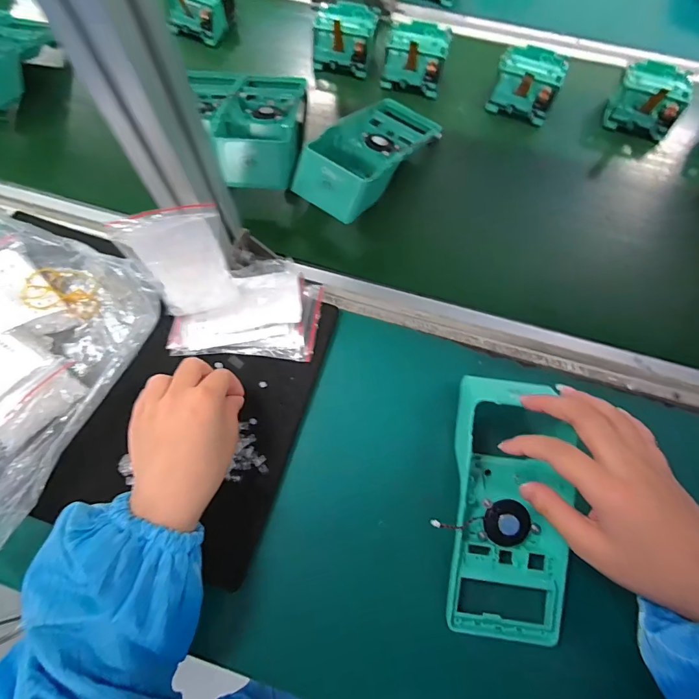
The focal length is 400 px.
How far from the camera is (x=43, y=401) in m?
0.325

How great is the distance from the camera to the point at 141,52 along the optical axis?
0.213 meters

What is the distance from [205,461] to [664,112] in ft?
2.013

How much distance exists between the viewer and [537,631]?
293 millimetres

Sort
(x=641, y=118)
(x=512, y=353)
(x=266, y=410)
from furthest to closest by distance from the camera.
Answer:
(x=641, y=118) > (x=512, y=353) > (x=266, y=410)

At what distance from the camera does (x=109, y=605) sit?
22.1 cm

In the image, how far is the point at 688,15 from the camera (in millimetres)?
624

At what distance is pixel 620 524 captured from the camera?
0.735 ft

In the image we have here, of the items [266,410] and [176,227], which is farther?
[266,410]

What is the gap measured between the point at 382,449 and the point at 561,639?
18.8 centimetres

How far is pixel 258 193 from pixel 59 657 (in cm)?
41.7

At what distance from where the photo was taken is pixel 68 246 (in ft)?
1.229

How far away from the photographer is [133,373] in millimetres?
347

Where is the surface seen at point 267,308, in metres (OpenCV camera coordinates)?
(-0.076, -0.037, 0.371)

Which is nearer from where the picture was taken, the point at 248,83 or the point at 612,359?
the point at 612,359

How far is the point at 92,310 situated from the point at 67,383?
0.076 meters

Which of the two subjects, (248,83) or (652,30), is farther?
(652,30)

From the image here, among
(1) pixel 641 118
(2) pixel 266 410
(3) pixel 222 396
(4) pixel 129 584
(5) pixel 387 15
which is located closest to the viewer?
(4) pixel 129 584

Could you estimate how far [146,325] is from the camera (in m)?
0.355

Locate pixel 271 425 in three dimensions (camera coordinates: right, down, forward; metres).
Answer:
(-0.067, 0.065, 0.343)

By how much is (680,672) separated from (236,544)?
0.922 feet

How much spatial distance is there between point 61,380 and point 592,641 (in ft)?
1.505

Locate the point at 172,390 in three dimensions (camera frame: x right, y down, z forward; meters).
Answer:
(-0.125, 0.029, 0.285)
